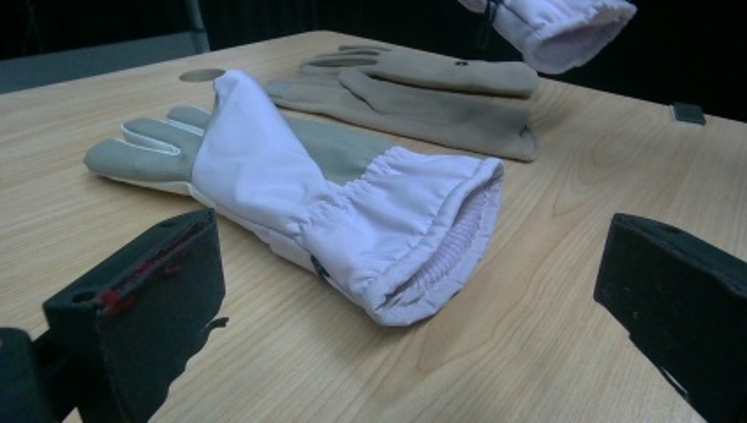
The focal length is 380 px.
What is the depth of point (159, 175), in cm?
20.9
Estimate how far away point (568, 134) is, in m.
0.299
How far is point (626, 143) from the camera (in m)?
0.288
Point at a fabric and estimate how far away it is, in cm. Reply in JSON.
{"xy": [559, 30], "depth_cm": 21.3}
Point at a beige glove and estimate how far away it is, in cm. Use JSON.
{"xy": [457, 120], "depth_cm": 30.5}
